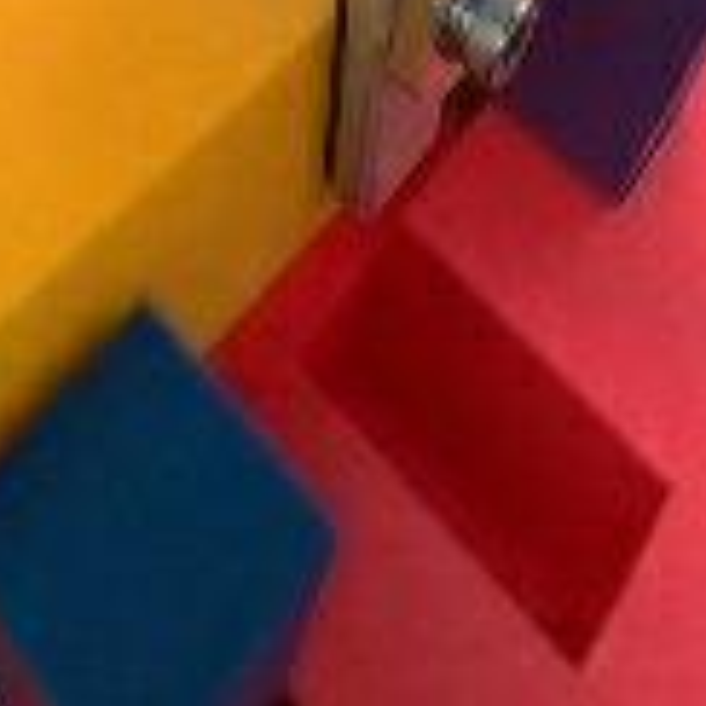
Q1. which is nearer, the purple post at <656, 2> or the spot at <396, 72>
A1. The spot at <396, 72>

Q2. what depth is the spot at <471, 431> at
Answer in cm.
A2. ~20.2 cm

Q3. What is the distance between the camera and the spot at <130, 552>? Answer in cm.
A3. ~8.9 cm

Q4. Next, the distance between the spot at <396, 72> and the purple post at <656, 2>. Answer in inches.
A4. ~2.8 in

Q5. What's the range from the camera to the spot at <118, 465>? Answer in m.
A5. ~0.093 m

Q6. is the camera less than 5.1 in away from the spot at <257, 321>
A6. No

